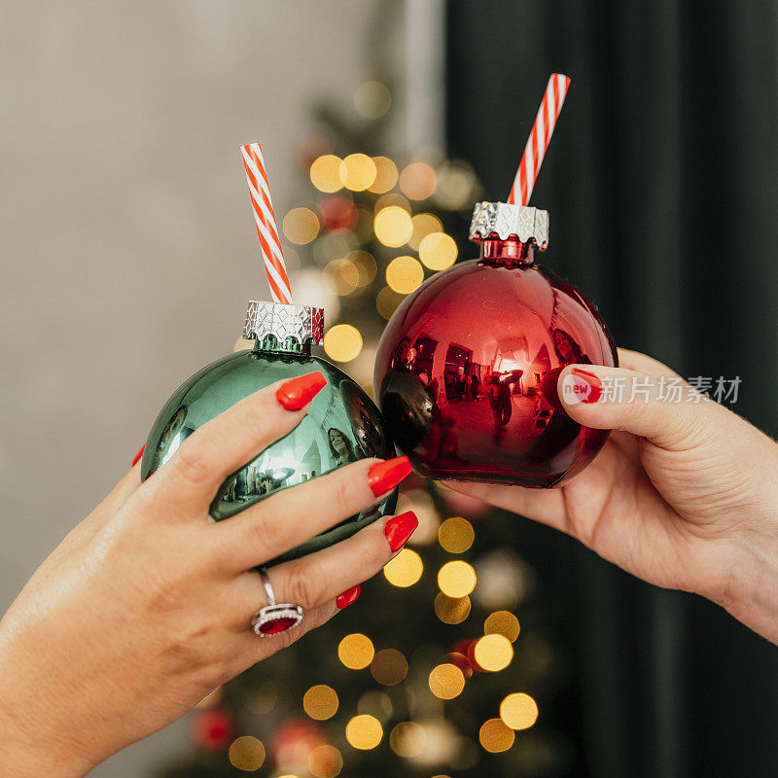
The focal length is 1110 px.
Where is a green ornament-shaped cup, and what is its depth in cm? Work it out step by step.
Location: (302, 446)
Edges: (209, 365), (392, 511)
Size in pixels = √((392 − 209)² + (511 − 365)²) = 234 px
True size ≈ 8.1 cm
Depth = focal length × true size / size in pixels = 1110 × 8.1 / 234 = 38.4 cm
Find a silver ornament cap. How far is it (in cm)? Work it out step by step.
Location: (510, 223)
Edges: (473, 218), (548, 228)
Size in pixels = √((548 − 473)² + (228 − 218)²) = 76 px
True size ≈ 2.8 cm
Depth = focal length × true size / size in pixels = 1110 × 2.8 / 76 = 40.9 cm
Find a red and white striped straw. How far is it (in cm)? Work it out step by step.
Location: (265, 223)
Edges: (250, 143), (285, 304)
Size in pixels = √((285 − 250)² + (304 − 143)²) = 165 px
True size ≈ 6.1 cm
Depth = focal length × true size / size in pixels = 1110 × 6.1 / 165 = 41.0 cm
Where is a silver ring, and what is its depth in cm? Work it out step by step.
Location: (274, 613)
Edges: (264, 568), (279, 633)
Size in pixels = √((279 − 264)² + (633 − 568)²) = 67 px
True size ≈ 2.4 cm
Depth = focal length × true size / size in pixels = 1110 × 2.4 / 67 = 39.8 cm
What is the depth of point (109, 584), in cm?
37.5
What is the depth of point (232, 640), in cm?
39.5
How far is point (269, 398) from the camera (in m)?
0.365
